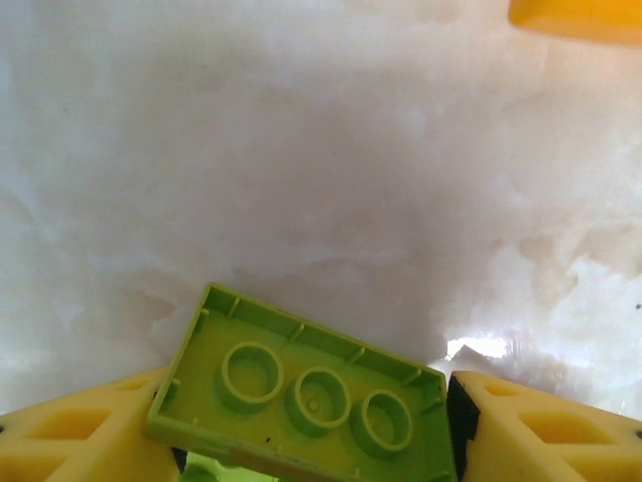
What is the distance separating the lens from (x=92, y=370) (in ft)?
0.312

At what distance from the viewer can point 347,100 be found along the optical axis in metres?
0.085

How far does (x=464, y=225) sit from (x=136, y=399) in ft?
0.264

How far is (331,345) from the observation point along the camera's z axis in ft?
0.281

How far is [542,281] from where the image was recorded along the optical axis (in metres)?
0.101

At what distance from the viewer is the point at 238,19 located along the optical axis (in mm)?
79

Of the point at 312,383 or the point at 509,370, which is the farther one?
the point at 509,370

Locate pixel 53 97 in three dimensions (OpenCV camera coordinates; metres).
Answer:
(-0.053, -0.030, 0.079)

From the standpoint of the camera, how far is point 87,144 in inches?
3.23

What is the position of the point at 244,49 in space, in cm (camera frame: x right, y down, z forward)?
(-1.4, -4.0, 8.1)

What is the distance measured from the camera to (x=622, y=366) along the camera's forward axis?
11.1 centimetres

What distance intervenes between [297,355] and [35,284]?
2.42 inches

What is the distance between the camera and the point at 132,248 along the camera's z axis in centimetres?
8.9

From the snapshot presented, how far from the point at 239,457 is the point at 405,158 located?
0.228ft

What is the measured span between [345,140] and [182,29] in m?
0.040

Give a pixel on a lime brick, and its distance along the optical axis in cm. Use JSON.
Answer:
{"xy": [302, 386], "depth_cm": 8.0}
